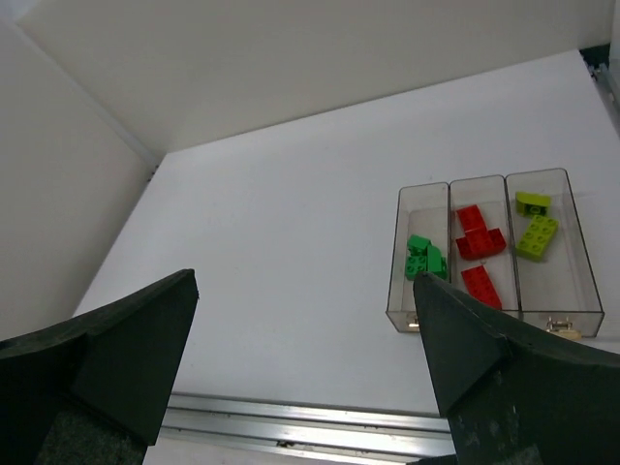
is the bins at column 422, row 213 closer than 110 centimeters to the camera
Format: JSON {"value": true}
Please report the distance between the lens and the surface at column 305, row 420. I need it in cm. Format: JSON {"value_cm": 52.3}
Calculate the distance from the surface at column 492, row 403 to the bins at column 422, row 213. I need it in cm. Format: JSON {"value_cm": 59.2}
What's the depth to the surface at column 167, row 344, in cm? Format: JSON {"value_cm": 12.1}
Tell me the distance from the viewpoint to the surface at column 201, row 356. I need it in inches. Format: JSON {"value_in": 25.7}
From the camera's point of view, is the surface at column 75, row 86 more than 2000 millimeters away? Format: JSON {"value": false}
